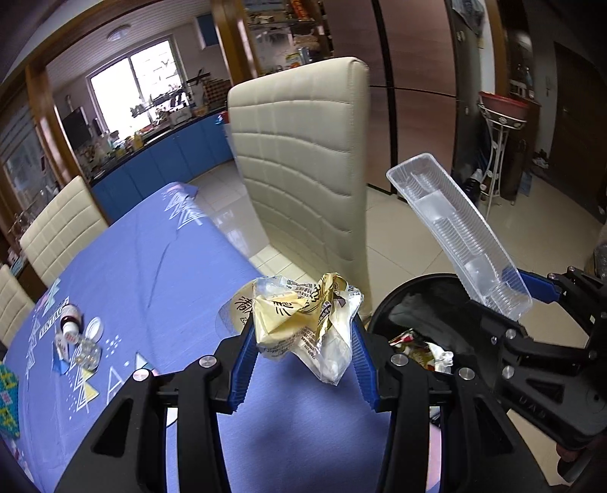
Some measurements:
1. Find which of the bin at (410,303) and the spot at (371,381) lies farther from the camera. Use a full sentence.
Out of the bin at (410,303) and the spot at (371,381), the one further from the camera is the bin at (410,303).
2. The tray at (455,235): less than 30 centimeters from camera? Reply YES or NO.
YES.
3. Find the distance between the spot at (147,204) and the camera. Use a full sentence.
From the viewpoint of this photo, the spot at (147,204) is 50.8 centimeters away.
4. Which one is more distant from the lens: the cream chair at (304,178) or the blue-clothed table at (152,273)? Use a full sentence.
Between the cream chair at (304,178) and the blue-clothed table at (152,273), the one lying at greater depth is the cream chair.
